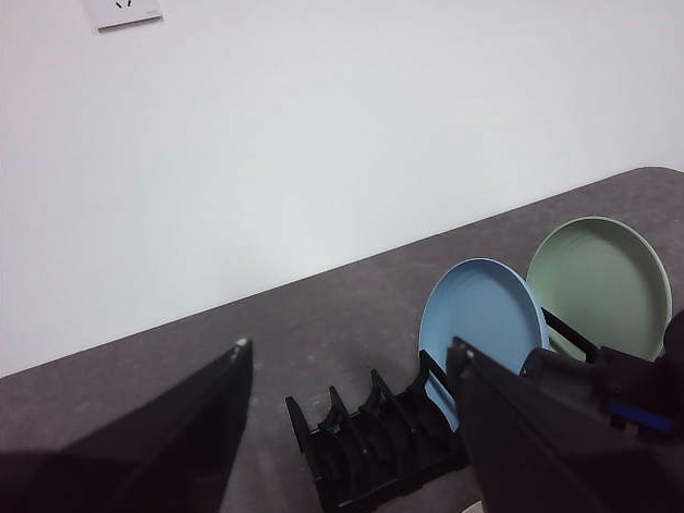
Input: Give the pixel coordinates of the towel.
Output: I can't tell, because I don't see any towel.
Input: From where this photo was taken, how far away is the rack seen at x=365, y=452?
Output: Maybe 20.6 in.
